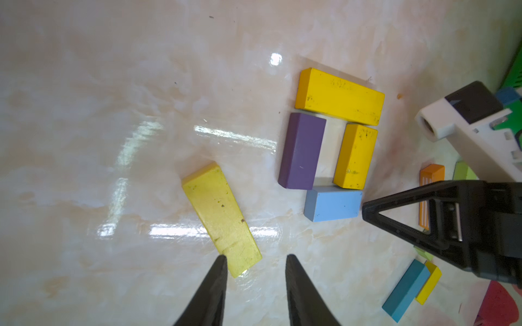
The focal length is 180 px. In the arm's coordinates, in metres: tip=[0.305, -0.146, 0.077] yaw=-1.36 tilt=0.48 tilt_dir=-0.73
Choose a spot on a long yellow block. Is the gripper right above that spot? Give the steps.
Long yellow block: pixel (207, 190)
Where the gripper would land: (233, 217)
Gap right in the image ≈ -0.018 m
Gap up in the image ≈ 0.022 m
Image right, in the arm's axes = (cos(yaw), sin(yaw)) = (cos(-1.36), sin(-1.36)) = (0.209, -0.978)
Image up, in the arm's axes = (-sin(yaw), cos(yaw)) = (0.978, 0.209)
Move = gap right × image right + gap up × image up = -0.018 × (0.209, -0.978) + 0.022 × (0.978, 0.209) = (0.018, 0.022) m
Target = tip + move = (0.305, -0.146) + (0.018, 0.022) = (0.323, -0.124) m
Length of the move = √(0.018² + 0.022²) = 0.028 m
Lined up (within 0.02 m)? 0.028 ≥ 0.02, so no
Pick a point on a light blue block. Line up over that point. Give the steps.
Light blue block: pixel (332, 203)
Where the gripper would land: (233, 217)
Gap right in the image ≈ 0.097 m
Gap up in the image ≈ -0.005 m, after correcting for the viewing angle (in raw pixels, the point is above the landing spot)
Image right, in the arm's axes = (cos(yaw), sin(yaw)) = (cos(-1.36), sin(-1.36)) = (0.209, -0.978)
Image up, in the arm's axes = (-sin(yaw), cos(yaw)) = (0.978, 0.209)
Move = gap right × image right + gap up × image up = 0.097 × (0.209, -0.978) + (-0.005) × (0.978, 0.209) = (0.015, -0.096) m
Target = tip + move = (0.305, -0.146) + (0.015, -0.096) = (0.320, -0.242) m
Length of the move = √(0.015² + (-0.096)²) = 0.097 m
Already lined up (within 0.02 m)? 0.097 ≥ 0.02, so no
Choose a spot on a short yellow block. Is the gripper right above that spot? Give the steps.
Short yellow block: pixel (359, 138)
Where the gripper would land: (233, 217)
Gap right in the image ≈ 0.126 m
Gap up in the image ≈ 0.052 m
Image right, in the arm's axes = (cos(yaw), sin(yaw)) = (cos(-1.36), sin(-1.36)) = (0.209, -0.978)
Image up, in the arm's axes = (-sin(yaw), cos(yaw)) = (0.978, 0.209)
Move = gap right × image right + gap up × image up = 0.126 × (0.209, -0.978) + 0.052 × (0.978, 0.209) = (0.077, -0.112) m
Target = tip + move = (0.305, -0.146) + (0.077, -0.112) = (0.382, -0.258) m
Length of the move = √(0.077² + (-0.112)²) = 0.136 m
Lined up (within 0.02 m)? 0.136 ≥ 0.02, so no
